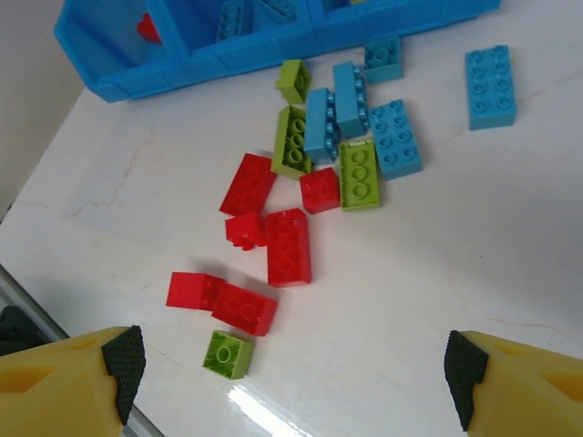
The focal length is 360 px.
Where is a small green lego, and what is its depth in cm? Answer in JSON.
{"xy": [230, 352], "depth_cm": 29.4}
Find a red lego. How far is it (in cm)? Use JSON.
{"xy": [288, 238], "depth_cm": 30.5}
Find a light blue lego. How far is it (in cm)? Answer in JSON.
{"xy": [488, 67], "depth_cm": 28.4}
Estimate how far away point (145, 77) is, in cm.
41.7
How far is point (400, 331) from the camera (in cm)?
26.6
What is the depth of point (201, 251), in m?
0.365
